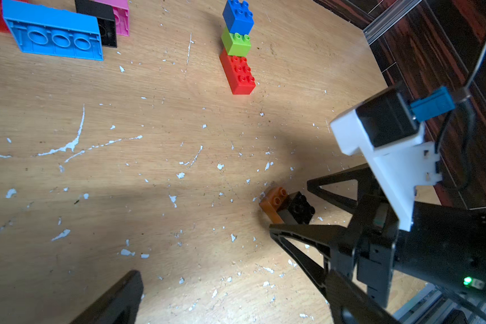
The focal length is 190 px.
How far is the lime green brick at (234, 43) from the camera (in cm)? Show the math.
Actual span ≈ 4.3 cm
Opposite edges: (221, 38), (249, 49)
Span in pixels = √((249 - 221)² + (49 - 38)²) = 30 px
Depth = focal length · actual span / span in pixels = 190 · 4.3 / 30 = 27.2 cm
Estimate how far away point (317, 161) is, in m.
0.323
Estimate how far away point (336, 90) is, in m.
0.435
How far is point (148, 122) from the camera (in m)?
0.210
